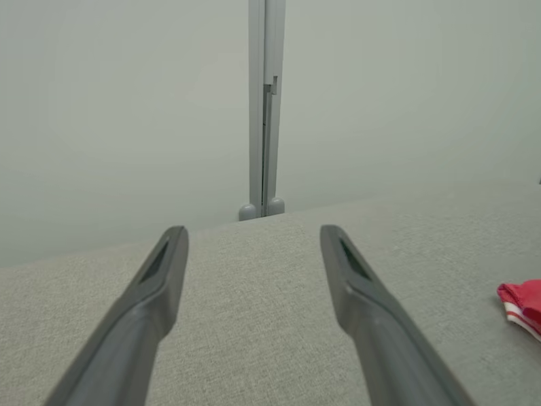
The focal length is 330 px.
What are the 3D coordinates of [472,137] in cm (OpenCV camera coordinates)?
(55.3, -17.9, 91.8)

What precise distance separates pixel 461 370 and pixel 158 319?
235 millimetres

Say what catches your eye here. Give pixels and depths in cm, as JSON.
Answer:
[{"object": "grey post", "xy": [265, 81], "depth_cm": 65.8}, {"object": "grey table", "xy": [254, 353], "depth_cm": 23.7}]

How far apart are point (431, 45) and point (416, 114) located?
0.506 ft

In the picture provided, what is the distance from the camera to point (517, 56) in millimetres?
858

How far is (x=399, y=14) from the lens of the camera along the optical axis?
0.700m

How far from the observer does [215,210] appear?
2.353 feet

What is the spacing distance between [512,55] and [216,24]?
2.515 ft

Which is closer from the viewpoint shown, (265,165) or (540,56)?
(265,165)

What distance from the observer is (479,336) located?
9.92 inches

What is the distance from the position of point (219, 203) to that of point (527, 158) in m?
0.977

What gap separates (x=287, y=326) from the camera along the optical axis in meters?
0.260

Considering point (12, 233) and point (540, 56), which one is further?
point (540, 56)

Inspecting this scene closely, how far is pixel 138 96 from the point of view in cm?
57.1

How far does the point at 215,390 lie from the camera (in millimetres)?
211

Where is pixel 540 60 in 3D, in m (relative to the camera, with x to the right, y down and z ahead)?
(0.730, -0.384, 0.893)

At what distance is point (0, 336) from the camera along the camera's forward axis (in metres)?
0.251

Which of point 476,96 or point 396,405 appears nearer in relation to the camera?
point 396,405
